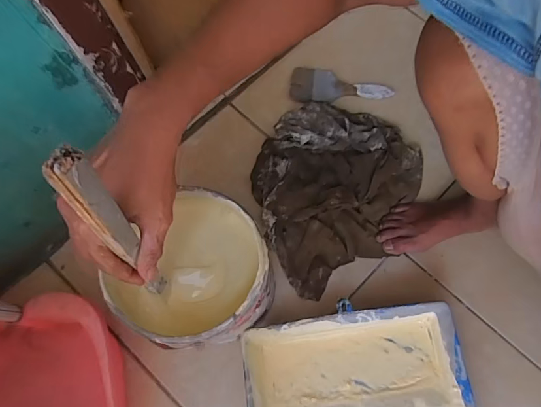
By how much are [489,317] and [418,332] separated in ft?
0.414

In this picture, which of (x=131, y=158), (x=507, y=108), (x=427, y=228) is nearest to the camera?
(x=507, y=108)

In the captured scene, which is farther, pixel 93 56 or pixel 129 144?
pixel 93 56

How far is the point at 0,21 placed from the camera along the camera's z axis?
407 mm

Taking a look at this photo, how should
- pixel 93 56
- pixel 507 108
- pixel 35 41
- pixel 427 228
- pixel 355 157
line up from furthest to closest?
pixel 355 157
pixel 427 228
pixel 93 56
pixel 35 41
pixel 507 108

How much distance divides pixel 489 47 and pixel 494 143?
7.3 cm

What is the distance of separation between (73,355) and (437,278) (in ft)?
1.871

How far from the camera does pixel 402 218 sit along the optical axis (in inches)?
23.05

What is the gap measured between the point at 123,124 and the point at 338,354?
0.422 m

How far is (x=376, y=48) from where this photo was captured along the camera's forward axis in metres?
0.721

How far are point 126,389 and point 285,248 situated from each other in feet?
1.017

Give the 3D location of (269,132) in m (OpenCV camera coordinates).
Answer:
(0.004, -0.121, 0.685)

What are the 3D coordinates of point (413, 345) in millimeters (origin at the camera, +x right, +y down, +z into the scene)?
(215, 212, 524)

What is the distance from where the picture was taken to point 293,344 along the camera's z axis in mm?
542

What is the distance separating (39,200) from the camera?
58.6 cm

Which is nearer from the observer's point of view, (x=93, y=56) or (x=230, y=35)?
(x=230, y=35)

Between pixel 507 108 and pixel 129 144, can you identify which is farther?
pixel 129 144

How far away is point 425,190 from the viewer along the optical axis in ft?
2.120

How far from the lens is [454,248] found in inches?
22.59

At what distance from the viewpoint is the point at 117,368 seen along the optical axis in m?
0.562

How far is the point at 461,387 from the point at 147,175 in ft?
1.495

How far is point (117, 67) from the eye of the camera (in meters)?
0.527

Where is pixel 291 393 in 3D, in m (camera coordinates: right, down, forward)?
(0.032, 0.270, 0.512)
